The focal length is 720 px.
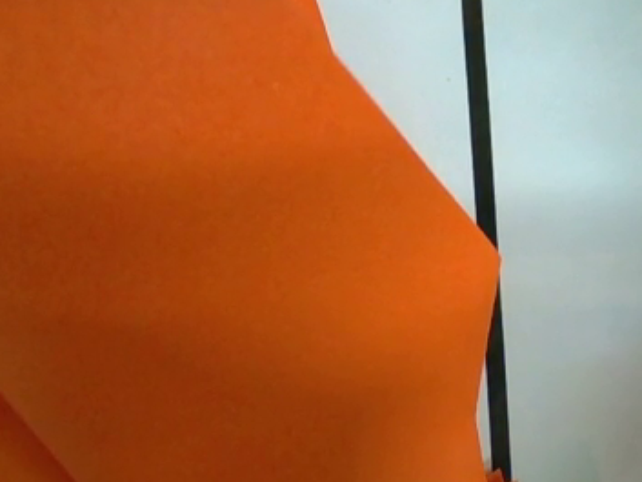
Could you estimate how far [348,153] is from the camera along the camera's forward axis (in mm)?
86

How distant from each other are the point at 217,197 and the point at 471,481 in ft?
0.176

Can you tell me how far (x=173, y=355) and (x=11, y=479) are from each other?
0.066 feet

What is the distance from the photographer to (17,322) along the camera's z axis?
6.8 cm

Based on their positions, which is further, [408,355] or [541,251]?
[541,251]

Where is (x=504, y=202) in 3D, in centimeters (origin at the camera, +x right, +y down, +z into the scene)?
(2.7, -0.6, 10.8)

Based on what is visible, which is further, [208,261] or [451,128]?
[451,128]

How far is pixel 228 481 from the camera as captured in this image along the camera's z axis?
3.10 inches

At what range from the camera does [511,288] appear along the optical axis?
108 millimetres

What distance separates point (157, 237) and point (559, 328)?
0.069 meters

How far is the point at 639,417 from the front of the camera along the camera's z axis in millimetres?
123

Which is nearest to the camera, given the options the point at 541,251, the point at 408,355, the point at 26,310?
the point at 26,310

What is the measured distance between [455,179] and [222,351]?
0.045 metres

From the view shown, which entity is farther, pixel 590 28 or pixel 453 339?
pixel 590 28

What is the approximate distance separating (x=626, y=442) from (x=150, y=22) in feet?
0.333

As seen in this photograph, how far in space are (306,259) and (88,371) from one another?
0.087 ft

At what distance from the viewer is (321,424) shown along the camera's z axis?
0.084 m

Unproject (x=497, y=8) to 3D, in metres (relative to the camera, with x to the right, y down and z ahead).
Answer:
(0.026, -0.034, 0.109)

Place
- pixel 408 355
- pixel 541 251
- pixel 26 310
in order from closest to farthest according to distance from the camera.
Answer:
1. pixel 26 310
2. pixel 408 355
3. pixel 541 251

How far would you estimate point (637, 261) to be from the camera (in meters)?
0.124

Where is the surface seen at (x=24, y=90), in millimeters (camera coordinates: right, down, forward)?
(-27, -14, 68)

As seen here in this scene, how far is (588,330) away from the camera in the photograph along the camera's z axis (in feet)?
0.383

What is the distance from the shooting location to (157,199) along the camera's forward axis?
0.242 ft
